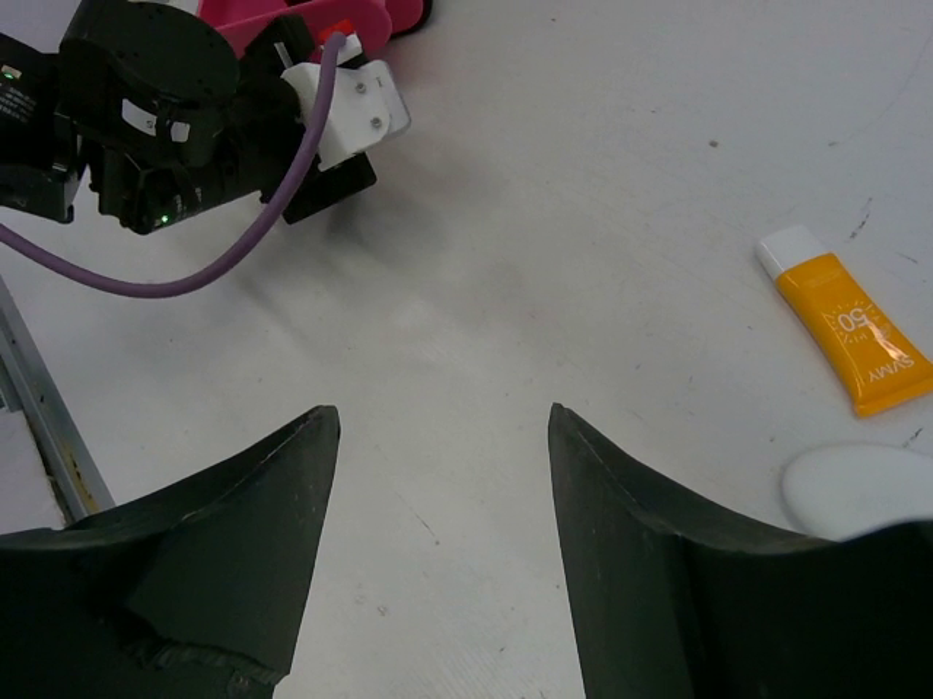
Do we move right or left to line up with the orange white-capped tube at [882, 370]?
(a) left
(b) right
b
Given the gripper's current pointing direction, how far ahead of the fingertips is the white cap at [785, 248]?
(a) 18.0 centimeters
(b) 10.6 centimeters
a
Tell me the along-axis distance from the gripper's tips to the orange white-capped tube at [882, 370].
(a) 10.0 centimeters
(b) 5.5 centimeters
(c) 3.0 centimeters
a
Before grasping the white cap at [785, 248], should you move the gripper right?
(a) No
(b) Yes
b
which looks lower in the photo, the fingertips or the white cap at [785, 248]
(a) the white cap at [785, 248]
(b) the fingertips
b
